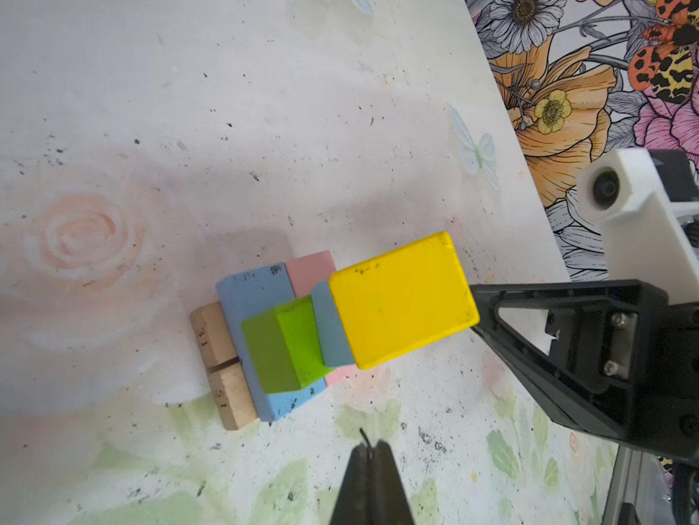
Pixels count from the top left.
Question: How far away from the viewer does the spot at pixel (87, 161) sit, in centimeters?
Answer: 16cm.

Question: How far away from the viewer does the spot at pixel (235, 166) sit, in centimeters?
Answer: 20cm.

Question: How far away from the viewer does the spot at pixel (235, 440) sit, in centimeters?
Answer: 16cm.

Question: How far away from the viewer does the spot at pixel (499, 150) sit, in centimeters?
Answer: 48cm.

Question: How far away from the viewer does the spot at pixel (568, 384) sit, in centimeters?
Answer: 15cm.

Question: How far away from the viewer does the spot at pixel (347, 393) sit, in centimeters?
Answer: 21cm.

